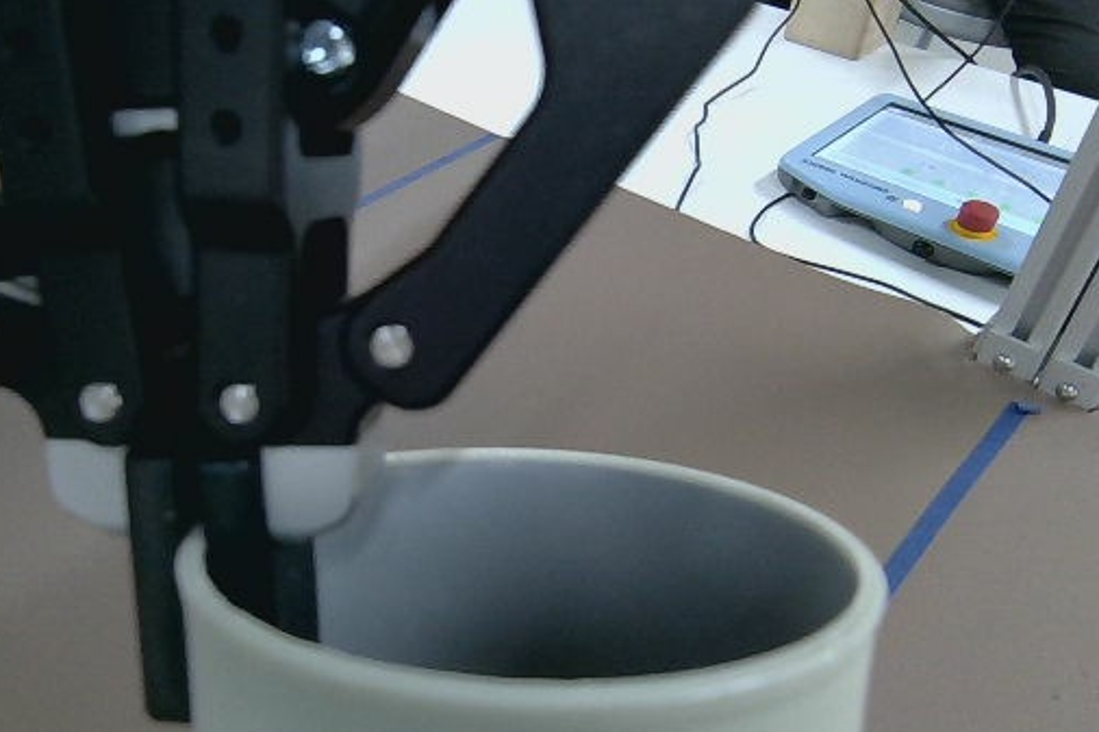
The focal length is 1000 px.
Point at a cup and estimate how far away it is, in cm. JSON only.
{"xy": [578, 691], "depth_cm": 10.0}
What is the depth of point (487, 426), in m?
0.513
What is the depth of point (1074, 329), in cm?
50.8
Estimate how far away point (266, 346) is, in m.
0.118
